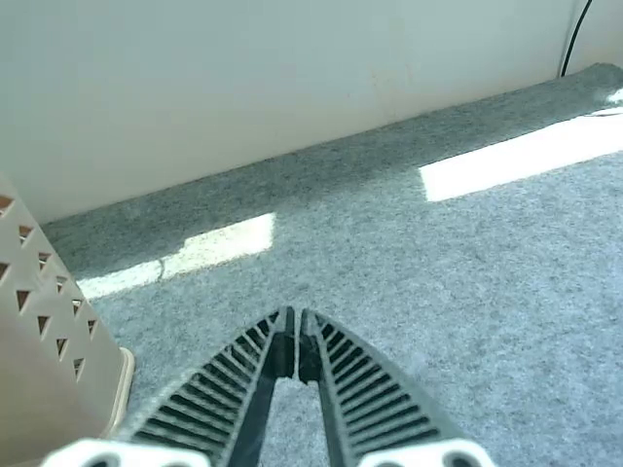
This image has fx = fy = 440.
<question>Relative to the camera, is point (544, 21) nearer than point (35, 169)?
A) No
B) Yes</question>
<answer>A)</answer>
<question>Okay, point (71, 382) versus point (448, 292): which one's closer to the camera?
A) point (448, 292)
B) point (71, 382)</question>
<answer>B)</answer>
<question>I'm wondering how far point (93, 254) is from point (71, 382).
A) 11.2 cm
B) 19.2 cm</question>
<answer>B)</answer>
